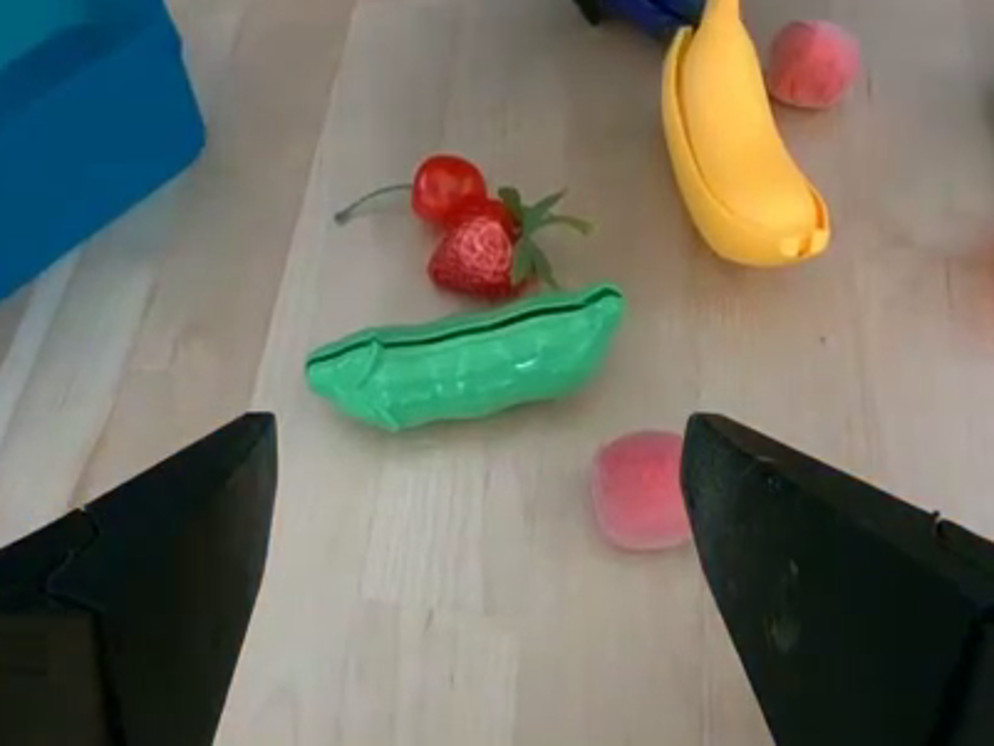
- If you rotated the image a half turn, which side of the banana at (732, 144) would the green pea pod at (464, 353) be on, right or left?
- right
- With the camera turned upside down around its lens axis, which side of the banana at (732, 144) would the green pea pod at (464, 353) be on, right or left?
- right
